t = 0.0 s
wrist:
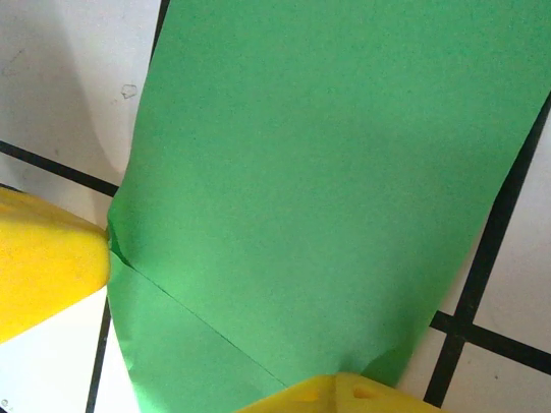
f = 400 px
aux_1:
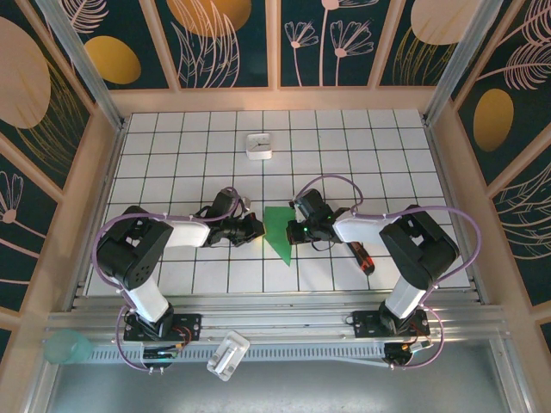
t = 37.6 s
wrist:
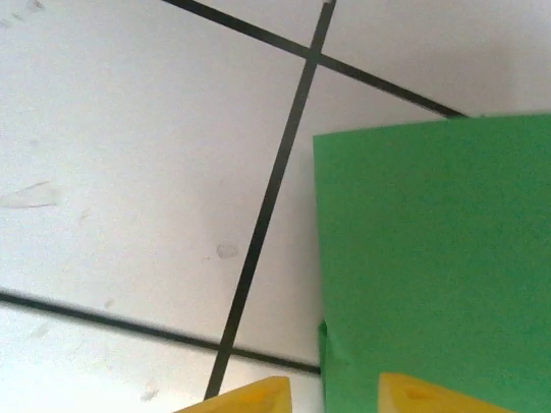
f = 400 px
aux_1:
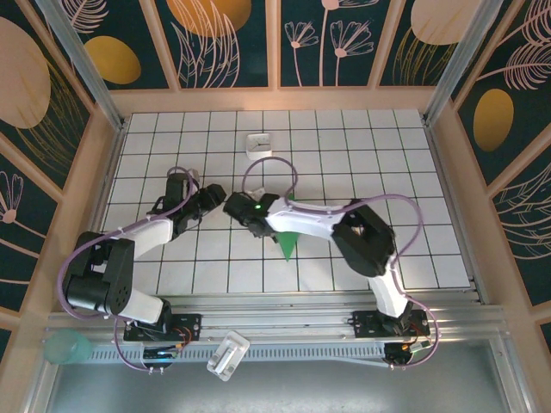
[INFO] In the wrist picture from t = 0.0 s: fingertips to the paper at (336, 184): 0 millimeters right; 44 millimeters up; 21 millimeters forward
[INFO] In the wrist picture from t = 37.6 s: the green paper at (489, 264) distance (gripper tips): 72 millimeters
